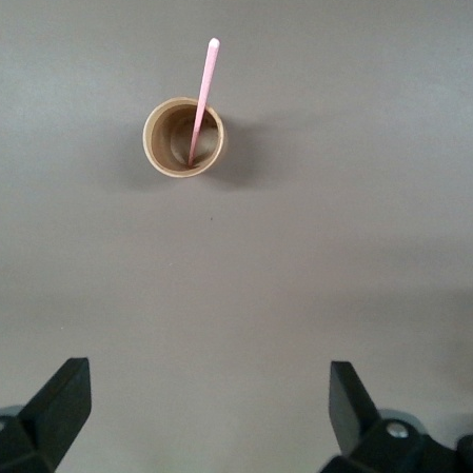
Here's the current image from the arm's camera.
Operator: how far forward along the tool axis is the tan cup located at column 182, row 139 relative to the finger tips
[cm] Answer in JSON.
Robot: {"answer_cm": 37.1}
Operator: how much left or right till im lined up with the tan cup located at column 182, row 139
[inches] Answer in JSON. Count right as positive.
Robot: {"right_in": -2.3}
